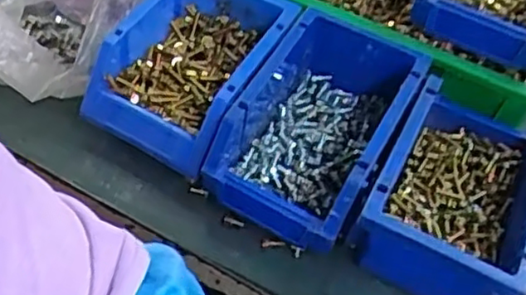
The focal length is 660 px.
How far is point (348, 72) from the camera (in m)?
0.460
